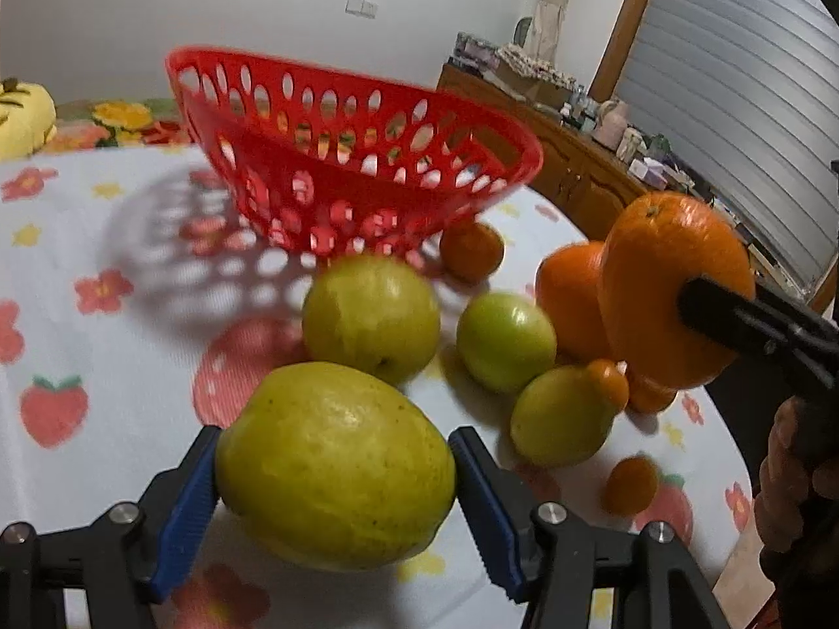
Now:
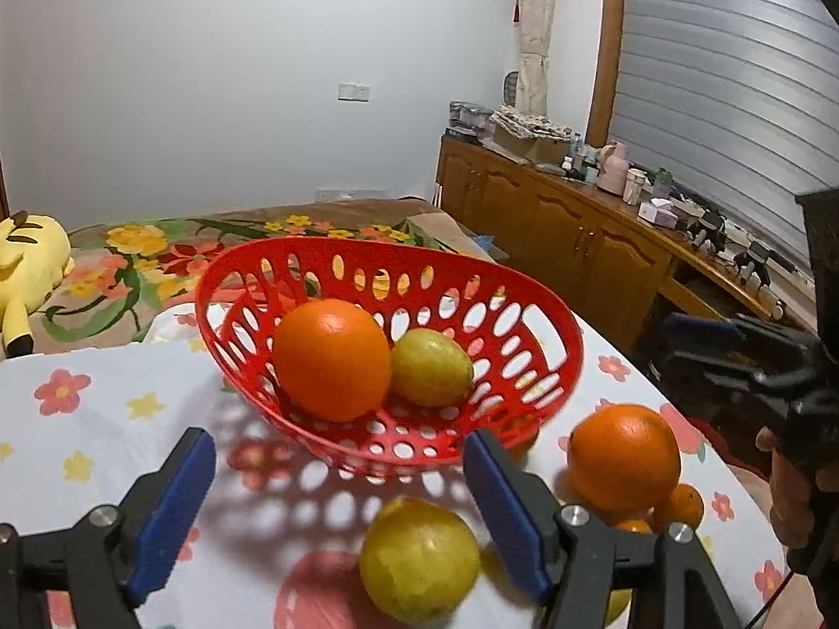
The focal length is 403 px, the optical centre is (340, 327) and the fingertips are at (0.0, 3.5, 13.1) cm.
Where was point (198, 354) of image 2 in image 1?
[165, 156]
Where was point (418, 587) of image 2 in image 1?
[369, 320]
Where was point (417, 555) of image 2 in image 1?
[371, 287]
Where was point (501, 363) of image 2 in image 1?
[451, 174]
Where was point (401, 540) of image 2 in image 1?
[355, 270]
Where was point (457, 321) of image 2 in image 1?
[404, 141]
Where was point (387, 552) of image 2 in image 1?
[338, 280]
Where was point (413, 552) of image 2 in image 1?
[367, 281]
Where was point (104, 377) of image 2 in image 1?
[70, 171]
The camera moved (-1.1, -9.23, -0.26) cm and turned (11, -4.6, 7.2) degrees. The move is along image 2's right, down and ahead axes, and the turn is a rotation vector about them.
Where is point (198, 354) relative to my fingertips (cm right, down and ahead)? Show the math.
Same point in image 1: (165, 156)
Lens distortion: too large to triangulate
Estimated depth ≈ 34.2 cm
Right of the camera ≈ -12.5 cm
Down from the camera ≈ 2.5 cm
Offset = (right, down, depth) - fingertips = (-12.5, 2.5, 34.2) - (0.0, 3.5, 13.1) = (-12.5, -1.0, 21.1) cm
Between the fingers? no
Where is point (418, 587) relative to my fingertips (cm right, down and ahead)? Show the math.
Same point in image 1: (369, 320)
Lens distortion: too large to triangulate
Estimated depth ≈ 15.1 cm
Right of the camera ≈ 3.5 cm
Down from the camera ≈ 11.7 cm
Offset = (right, down, depth) - fingertips = (3.5, 11.7, 15.1) - (0.0, 3.5, 13.1) = (3.5, 8.2, 2.0) cm
Between the fingers? no
